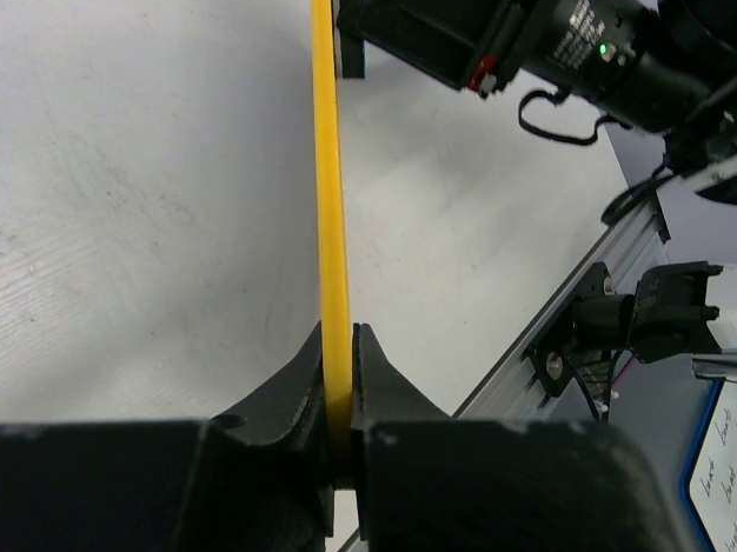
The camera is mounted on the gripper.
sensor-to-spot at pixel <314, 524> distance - 0.071m.
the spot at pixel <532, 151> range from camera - 0.541m.
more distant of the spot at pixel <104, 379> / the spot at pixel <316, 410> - The spot at pixel <104, 379>.
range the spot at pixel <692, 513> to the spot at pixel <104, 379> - 0.803m.
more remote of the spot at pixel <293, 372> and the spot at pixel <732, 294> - The spot at pixel <732, 294>.
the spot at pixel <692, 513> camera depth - 0.670m.
